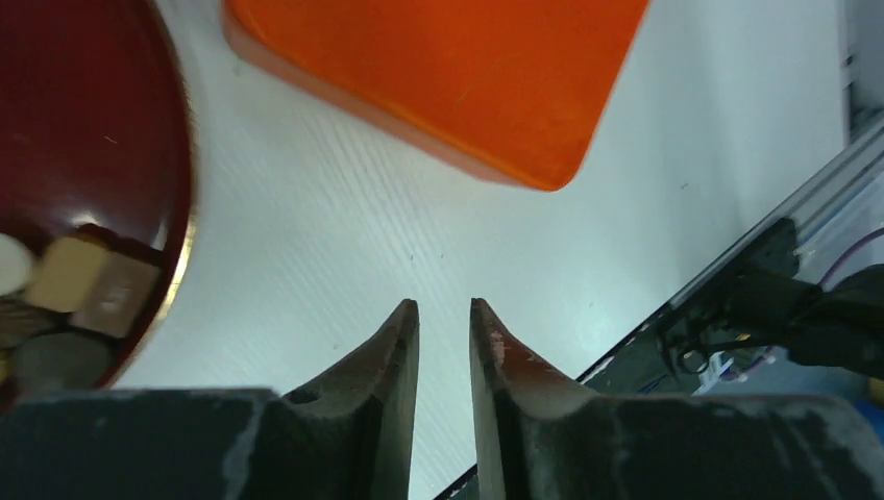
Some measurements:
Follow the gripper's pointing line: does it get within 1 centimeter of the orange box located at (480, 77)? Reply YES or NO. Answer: NO
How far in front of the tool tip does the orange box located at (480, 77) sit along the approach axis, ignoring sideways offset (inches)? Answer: 4.2
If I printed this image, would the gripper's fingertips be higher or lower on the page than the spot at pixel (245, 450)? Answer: higher
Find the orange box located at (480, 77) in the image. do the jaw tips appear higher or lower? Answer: lower
